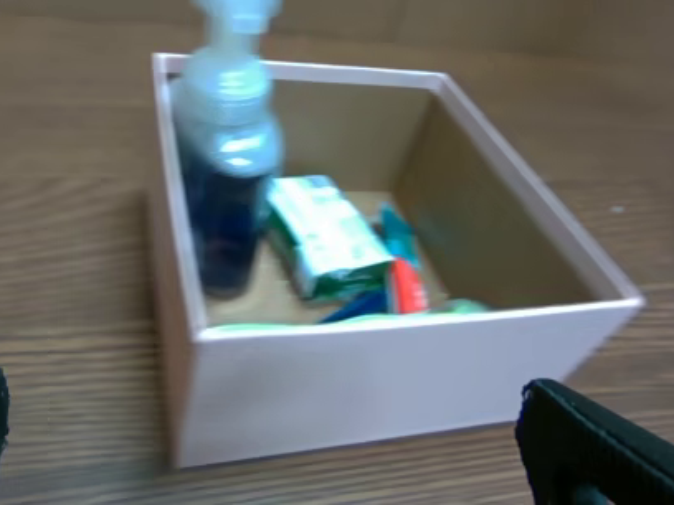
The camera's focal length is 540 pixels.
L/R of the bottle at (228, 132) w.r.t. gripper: left
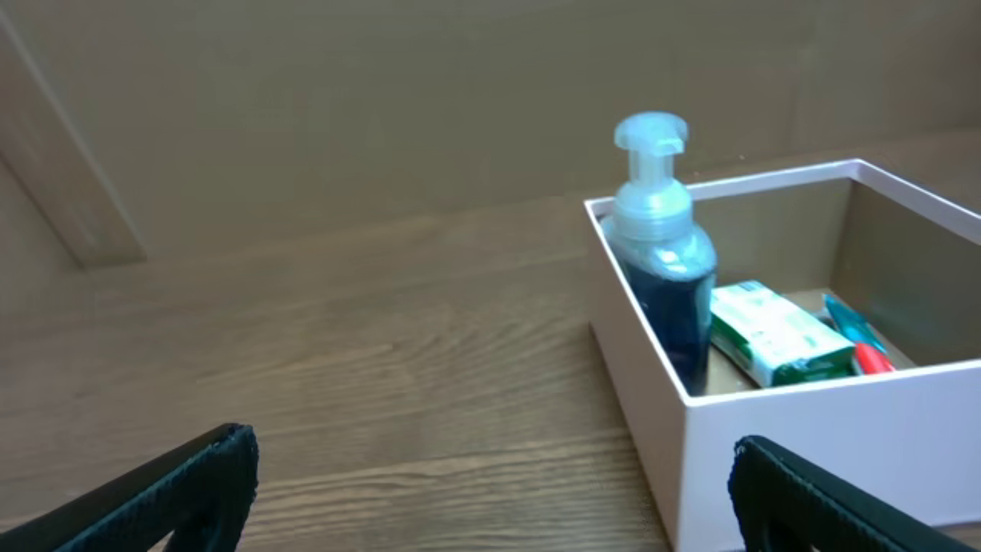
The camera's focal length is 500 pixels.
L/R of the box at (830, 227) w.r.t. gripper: right
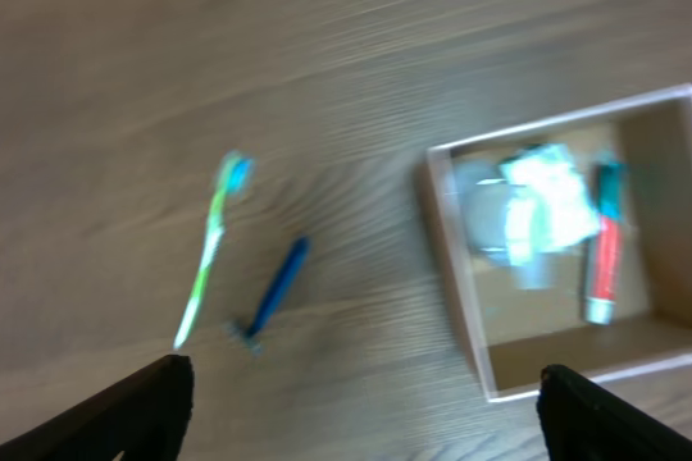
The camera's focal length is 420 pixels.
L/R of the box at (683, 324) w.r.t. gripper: right
